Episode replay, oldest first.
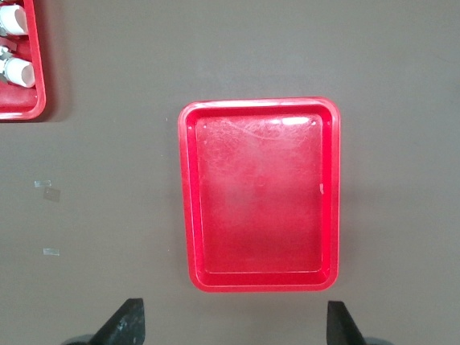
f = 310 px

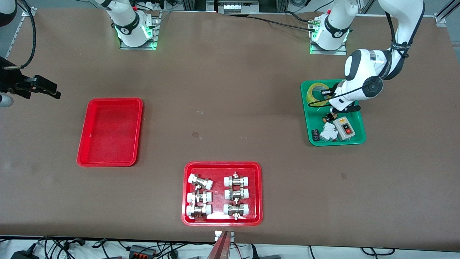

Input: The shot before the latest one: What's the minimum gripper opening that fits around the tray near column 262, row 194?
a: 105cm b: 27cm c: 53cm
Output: b
